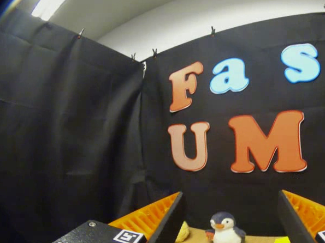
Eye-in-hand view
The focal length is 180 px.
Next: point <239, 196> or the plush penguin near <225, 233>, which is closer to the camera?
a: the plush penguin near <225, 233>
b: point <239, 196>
a
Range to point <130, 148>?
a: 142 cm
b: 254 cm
a
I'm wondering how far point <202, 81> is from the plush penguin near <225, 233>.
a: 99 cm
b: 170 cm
a
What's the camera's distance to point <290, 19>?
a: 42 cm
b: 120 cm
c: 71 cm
c
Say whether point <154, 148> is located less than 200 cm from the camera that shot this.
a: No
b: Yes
b
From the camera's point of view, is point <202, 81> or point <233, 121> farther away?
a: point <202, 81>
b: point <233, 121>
a
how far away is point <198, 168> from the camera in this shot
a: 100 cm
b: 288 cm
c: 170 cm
a
